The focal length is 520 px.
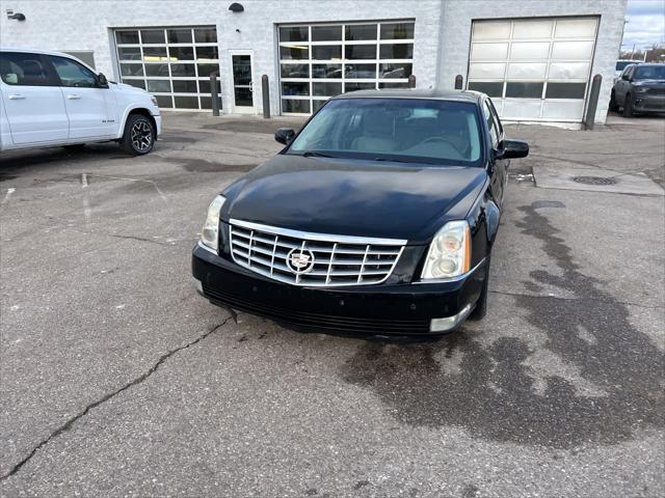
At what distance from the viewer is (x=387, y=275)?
2.90 meters

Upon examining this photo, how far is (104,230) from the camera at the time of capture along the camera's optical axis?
5.88 metres

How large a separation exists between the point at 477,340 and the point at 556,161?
8259 millimetres

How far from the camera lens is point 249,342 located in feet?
11.3

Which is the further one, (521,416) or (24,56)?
(24,56)

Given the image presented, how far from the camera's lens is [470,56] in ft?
51.5

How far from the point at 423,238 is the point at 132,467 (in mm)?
1885

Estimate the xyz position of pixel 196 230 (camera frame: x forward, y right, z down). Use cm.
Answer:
(582, -153, -21)

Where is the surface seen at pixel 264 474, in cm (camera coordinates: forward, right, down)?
(239, -32, 105)

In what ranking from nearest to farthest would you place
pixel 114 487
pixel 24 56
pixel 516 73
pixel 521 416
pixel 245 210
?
pixel 114 487
pixel 521 416
pixel 245 210
pixel 24 56
pixel 516 73

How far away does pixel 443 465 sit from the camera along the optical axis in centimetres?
245

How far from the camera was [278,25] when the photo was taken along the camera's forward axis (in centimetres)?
1658

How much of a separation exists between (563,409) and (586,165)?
28.3 feet

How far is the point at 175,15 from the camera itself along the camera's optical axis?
17172 millimetres

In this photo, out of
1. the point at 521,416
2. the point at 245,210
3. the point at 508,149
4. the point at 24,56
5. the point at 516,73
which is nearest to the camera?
the point at 521,416

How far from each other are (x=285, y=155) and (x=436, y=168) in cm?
134

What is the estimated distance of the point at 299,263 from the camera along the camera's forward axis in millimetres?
2963

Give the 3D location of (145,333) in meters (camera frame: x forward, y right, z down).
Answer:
(3.60, -1.30, 0.59)

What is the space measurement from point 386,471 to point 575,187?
285 inches

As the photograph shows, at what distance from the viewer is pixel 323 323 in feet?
9.87

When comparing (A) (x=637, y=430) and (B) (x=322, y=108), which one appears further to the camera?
(B) (x=322, y=108)

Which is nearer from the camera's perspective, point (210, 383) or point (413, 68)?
point (210, 383)

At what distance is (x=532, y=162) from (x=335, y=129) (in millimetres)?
7041
